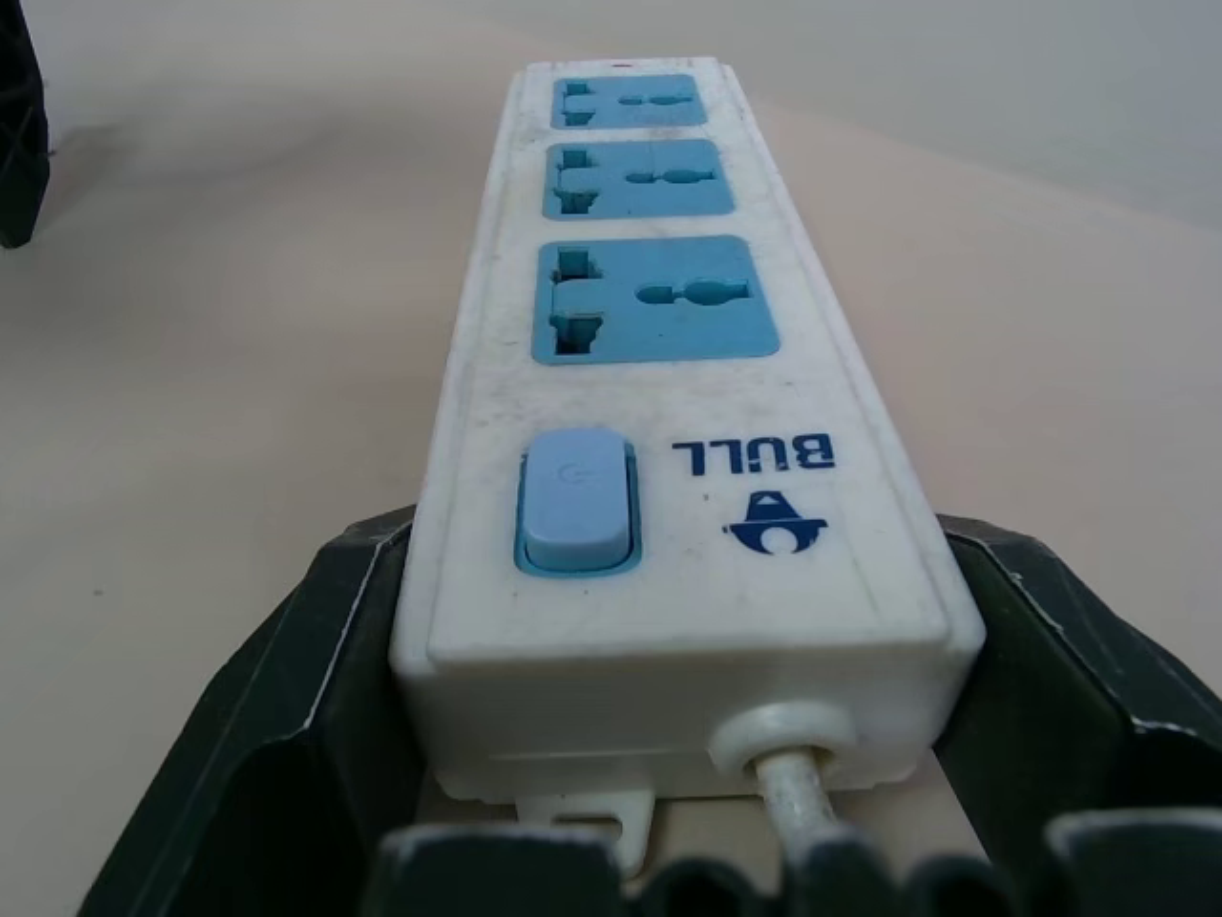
(1) What's the minimum gripper opening that fits around the blue switch? Tell me briefly.
Solution: 1.1 centimeters wide.
(2) Depth to the blue switch, please. Tell me briefly.
Solution: The camera is 7.1 centimeters from the blue switch.
